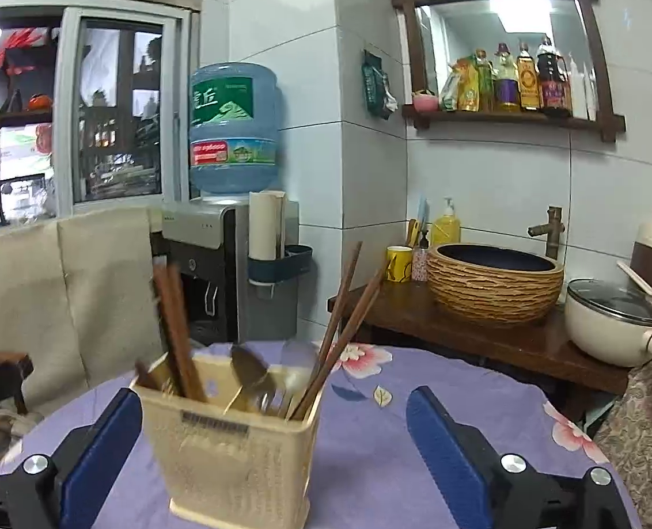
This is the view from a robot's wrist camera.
1. Check which of the spot at [400, 342] and the spot at [395, 420] is farther from the camera. Answer in JSON.
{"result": "spot at [400, 342]"}
2. Checking: how far is the spot at [298, 490] from my camera right now, in meters? Answer in JSON.
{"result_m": 0.229}
3. So how far is the spot at [400, 342] from the spot at [207, 462], in meters? Answer in JSON.
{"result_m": 0.729}
4. What is the Euclidean distance between the spot at [149, 77] and the spot at [395, 420], in meters? Answer in JSON.
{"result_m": 1.251}
5. For the spot at [160, 130] and the spot at [207, 462], whose distance to the camera is larger? Answer in JSON.
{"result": "spot at [160, 130]"}
6. Which is farther out, the spot at [41, 177] or the spot at [149, 77]? Answer in JSON.
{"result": "spot at [149, 77]"}
7. Kindly provide the distance between the spot at [41, 177] and the spot at [160, 130]. Give it in meters. Answer in JSON.
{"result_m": 0.432}
